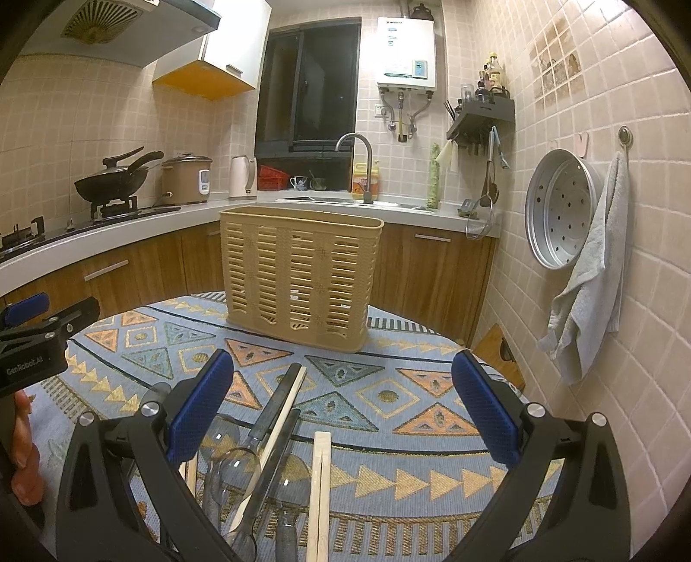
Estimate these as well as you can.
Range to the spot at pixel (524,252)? The spot at pixel (524,252) sits about 67.8 centimeters away.
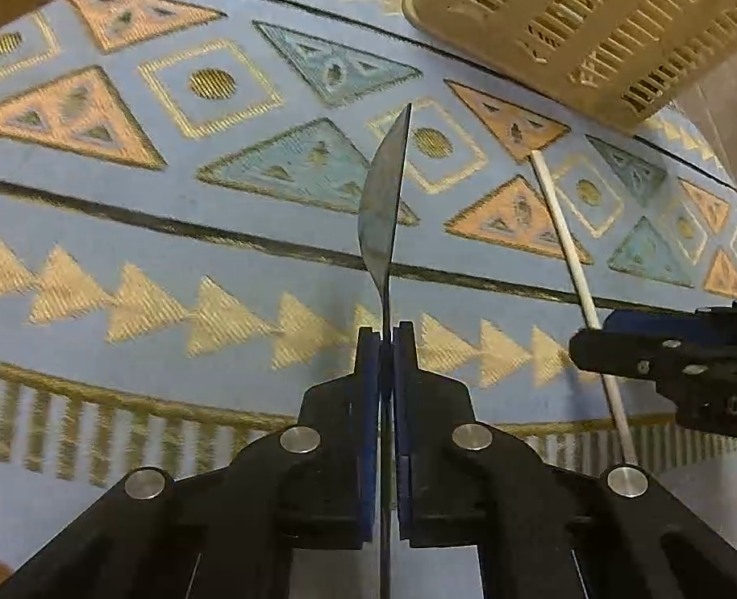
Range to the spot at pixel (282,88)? The spot at pixel (282,88) sits about 19.6 centimeters away.
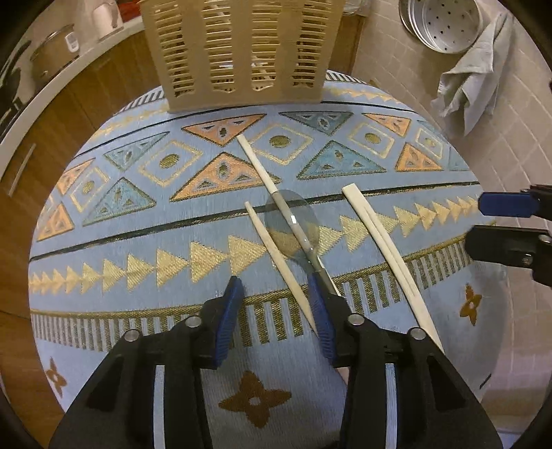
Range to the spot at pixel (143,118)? The spot at pixel (143,118) sits about 19.4 centimeters away.
